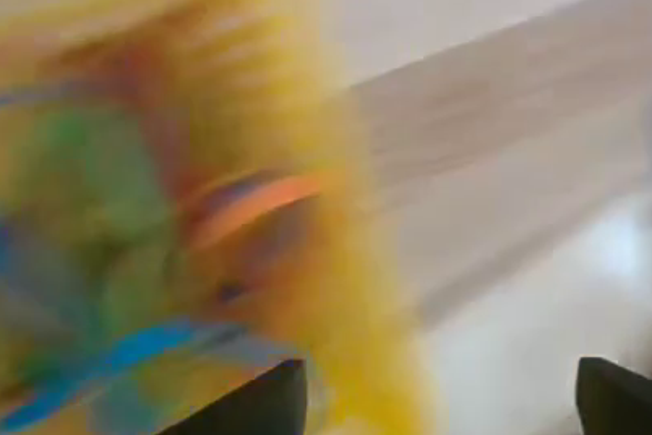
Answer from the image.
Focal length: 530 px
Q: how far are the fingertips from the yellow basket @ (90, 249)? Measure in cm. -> ~10.8cm
